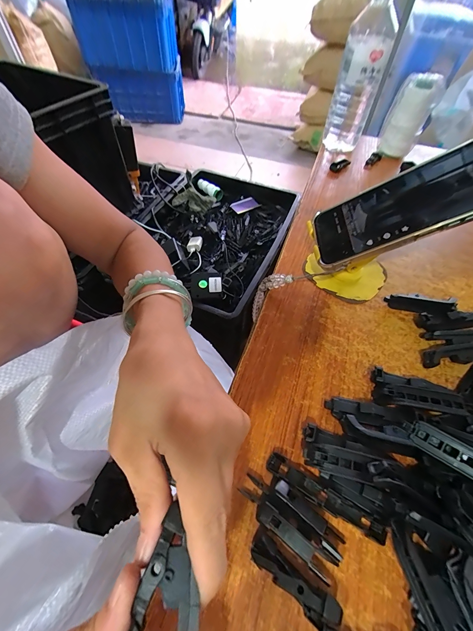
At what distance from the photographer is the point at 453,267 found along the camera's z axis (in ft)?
1.147

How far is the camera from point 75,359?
10.58 inches

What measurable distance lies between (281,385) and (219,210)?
33.60 inches

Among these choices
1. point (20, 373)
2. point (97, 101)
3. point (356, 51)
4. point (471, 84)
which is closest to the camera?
point (20, 373)

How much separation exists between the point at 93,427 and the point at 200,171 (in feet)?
3.349

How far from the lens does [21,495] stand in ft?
1.029

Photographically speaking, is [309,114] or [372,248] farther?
[309,114]

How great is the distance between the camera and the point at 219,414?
12.6 centimetres

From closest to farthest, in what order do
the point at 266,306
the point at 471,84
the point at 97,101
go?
1. the point at 266,306
2. the point at 97,101
3. the point at 471,84

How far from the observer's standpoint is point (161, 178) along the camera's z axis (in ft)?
3.172

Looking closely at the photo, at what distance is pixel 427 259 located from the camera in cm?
35.6

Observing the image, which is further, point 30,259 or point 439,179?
point 439,179

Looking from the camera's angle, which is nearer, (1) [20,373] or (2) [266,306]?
(1) [20,373]

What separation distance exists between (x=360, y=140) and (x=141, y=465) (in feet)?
2.166

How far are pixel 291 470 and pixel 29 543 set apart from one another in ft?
0.818

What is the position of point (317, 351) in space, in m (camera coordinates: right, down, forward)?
(0.081, 0.035, 0.273)

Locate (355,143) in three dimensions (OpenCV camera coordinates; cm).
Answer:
(22.5, -32.6, 51.9)

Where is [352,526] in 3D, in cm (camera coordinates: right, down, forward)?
(8.1, 14.8, 19.3)

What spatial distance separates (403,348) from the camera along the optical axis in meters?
0.279

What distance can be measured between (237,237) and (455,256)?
2.061 ft

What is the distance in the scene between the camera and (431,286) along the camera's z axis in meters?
0.334

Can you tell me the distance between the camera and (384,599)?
17.2cm

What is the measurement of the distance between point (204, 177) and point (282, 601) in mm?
1135
